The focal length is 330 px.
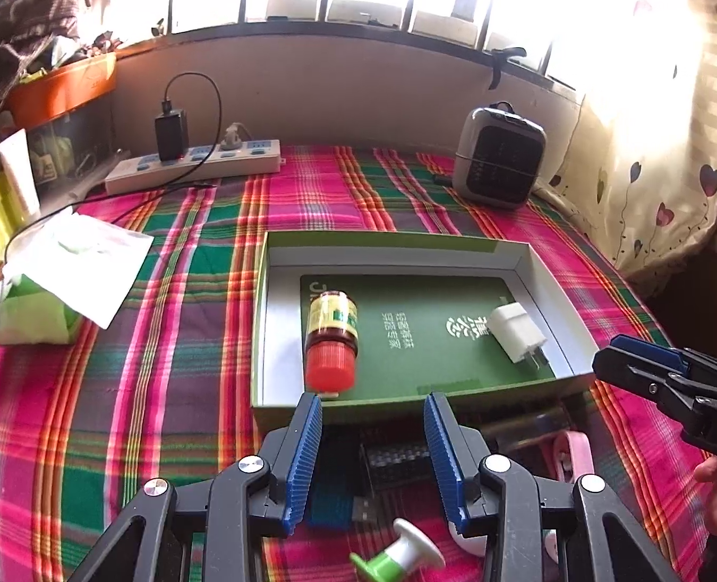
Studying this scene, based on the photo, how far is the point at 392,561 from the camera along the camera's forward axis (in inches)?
4.08

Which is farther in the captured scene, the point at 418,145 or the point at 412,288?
the point at 418,145

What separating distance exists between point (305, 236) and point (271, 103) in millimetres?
387

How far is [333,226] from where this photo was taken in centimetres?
31.5

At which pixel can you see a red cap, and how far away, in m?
(331,370), 0.169 m

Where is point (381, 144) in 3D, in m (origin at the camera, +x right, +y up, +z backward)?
(0.040, 0.268, -0.552)

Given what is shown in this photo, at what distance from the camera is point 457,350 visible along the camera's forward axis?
0.224 m

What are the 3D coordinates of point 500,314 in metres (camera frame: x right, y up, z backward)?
(0.106, -0.016, -0.230)

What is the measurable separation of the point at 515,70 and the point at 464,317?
52.8cm

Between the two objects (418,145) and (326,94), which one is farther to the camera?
(418,145)

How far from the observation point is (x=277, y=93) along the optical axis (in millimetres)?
477

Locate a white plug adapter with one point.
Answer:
[518, 332]

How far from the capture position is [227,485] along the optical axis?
0.212ft

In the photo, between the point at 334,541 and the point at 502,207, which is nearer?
the point at 334,541

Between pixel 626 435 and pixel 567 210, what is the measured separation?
423mm

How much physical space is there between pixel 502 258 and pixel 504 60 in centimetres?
44.3

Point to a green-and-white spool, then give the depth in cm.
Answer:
(398, 556), 10.5 cm

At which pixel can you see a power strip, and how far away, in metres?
(238, 163), 0.384 metres

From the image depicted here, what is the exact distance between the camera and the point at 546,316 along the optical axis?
25.9cm

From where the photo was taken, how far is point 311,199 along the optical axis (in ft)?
1.185

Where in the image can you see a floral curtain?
(653, 169)

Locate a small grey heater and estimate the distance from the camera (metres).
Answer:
[499, 161], 0.375 metres

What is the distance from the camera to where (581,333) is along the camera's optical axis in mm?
215
